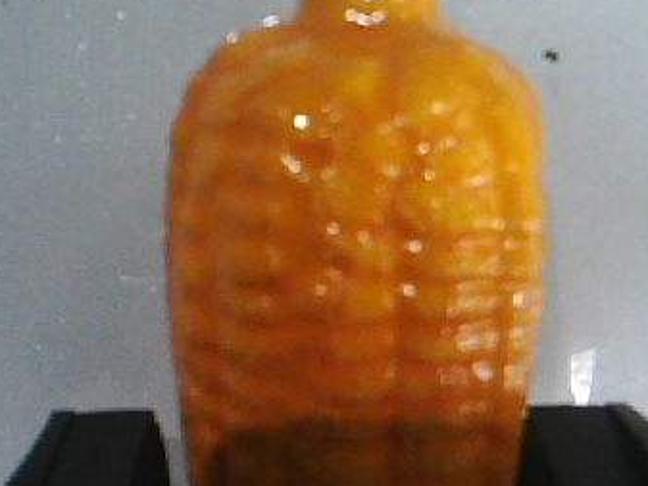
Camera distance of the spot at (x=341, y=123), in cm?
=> 8.9 cm
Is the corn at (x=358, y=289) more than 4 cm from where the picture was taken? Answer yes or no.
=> Yes
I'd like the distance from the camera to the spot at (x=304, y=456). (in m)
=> 0.096 m
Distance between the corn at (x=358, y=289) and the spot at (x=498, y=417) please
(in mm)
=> 22 mm
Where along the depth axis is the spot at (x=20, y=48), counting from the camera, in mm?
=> 127 mm
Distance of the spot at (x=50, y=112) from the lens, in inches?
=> 5.1 in
